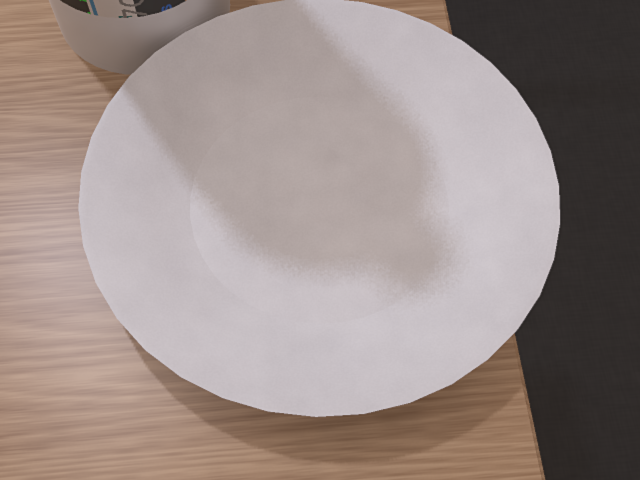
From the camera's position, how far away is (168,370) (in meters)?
0.32

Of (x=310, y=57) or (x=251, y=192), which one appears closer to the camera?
(x=251, y=192)

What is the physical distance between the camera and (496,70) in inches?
14.20

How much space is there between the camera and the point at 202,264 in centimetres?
33.4

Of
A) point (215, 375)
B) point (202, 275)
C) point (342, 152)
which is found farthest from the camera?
point (342, 152)

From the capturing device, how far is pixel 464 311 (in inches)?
12.48

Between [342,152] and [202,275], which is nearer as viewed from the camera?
[202,275]

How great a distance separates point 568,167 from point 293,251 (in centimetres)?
112.3

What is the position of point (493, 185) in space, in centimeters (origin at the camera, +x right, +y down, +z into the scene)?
(7.7, -2.4, 34.7)

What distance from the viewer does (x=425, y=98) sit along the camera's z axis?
1.213ft

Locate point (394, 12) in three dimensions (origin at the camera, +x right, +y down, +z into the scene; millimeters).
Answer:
(36, -109, 375)

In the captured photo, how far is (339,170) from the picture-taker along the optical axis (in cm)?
35.8

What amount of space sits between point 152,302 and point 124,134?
0.08 meters

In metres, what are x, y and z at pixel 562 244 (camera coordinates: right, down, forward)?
(0.402, 0.007, 1.294)

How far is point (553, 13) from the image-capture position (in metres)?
1.52

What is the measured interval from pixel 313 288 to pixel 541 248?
9.6cm

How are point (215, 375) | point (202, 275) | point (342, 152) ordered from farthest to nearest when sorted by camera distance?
point (342, 152) → point (202, 275) → point (215, 375)

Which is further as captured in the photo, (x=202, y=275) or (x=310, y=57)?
(x=310, y=57)

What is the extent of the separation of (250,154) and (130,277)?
83 mm

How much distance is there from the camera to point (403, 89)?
37.3 cm

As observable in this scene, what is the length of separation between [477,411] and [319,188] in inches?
4.67

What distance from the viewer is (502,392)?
317 millimetres

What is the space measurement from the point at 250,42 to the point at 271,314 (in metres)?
0.14
